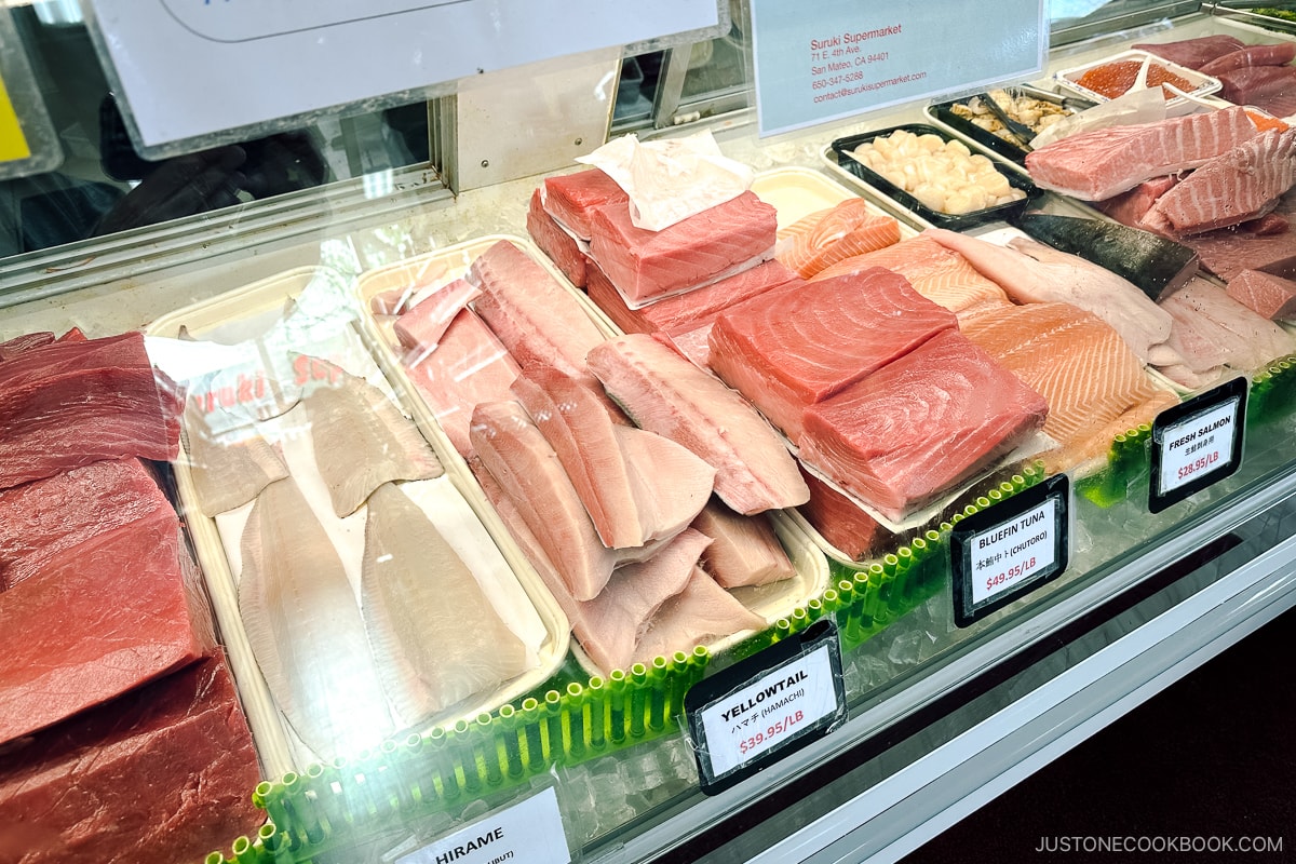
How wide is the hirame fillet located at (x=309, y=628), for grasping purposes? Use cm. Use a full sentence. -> The real-world width of the hirame fillet located at (x=309, y=628) is close to 7.8 cm.
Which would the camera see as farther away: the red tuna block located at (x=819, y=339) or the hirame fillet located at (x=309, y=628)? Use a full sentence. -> Comparing the hirame fillet located at (x=309, y=628) and the red tuna block located at (x=819, y=339), the more distant object is the red tuna block.
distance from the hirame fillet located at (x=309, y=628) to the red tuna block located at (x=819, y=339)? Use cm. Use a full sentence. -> The real-world distance between the hirame fillet located at (x=309, y=628) and the red tuna block located at (x=819, y=339) is approximately 45.1 cm.
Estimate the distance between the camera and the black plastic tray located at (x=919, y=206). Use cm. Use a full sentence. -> The distance between the lens and the black plastic tray located at (x=919, y=206) is 132.9 cm.
